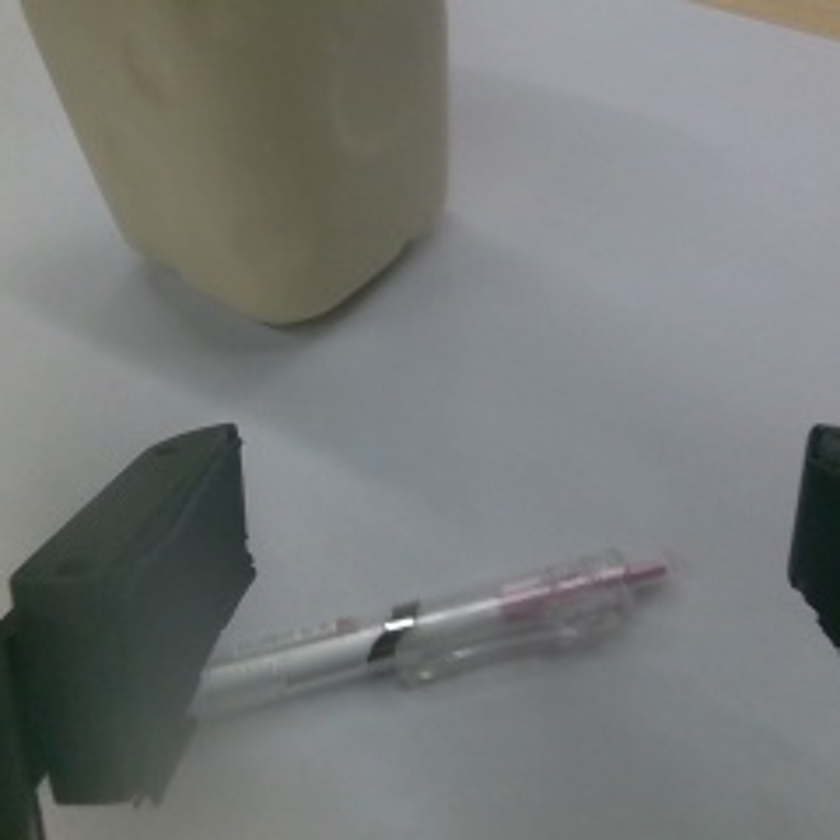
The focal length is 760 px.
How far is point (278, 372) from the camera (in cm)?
20.4
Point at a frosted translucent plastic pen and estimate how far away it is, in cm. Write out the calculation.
Location: (561, 603)
Edges: (421, 602), (440, 677)
Size in the image = sqrt((440 - 421)^2 + (677 - 602)^2) = 77 px
Actual size: about 1.6 cm
Distance from the camera = focal length * actual size / size in the image = 760 * 1.6 / 77 = 15.8 cm
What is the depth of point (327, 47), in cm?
15.7
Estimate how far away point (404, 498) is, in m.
0.179
